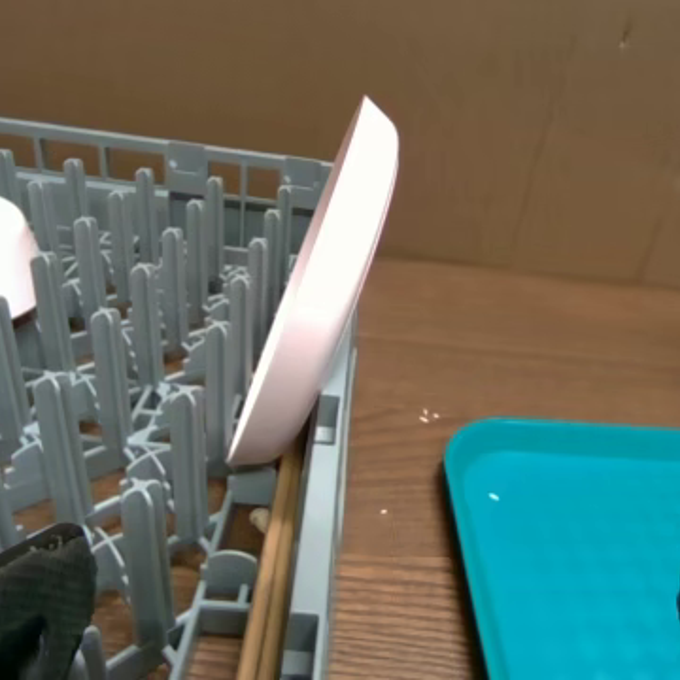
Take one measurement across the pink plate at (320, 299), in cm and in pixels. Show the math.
Physical size ≈ 15.0 cm
Opposite edges: (257, 463), (387, 118)
Size in the image = √((387 - 257)² + (463 - 118)²) = 369 px
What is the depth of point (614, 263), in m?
0.635
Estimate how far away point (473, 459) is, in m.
0.362
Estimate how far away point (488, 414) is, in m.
0.414
